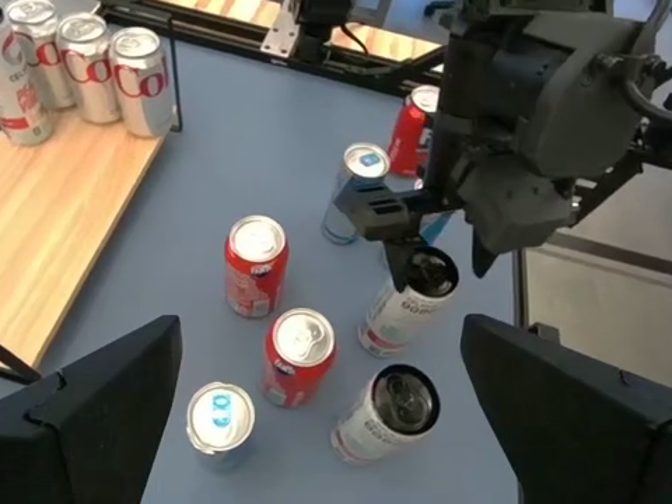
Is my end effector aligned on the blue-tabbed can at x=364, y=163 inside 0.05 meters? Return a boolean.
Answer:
False
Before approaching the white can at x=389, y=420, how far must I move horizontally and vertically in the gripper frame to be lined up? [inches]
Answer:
Right: 2.8 inches, down: 7.0 inches
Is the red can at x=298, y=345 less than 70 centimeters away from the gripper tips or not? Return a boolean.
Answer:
True
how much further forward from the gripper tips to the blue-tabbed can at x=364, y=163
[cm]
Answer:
41.5 centimeters
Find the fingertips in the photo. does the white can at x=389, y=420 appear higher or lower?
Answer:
Lower
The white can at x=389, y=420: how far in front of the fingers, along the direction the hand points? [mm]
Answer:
182 millimeters
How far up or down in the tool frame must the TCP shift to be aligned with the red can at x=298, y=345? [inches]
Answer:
Down: 6.0 inches
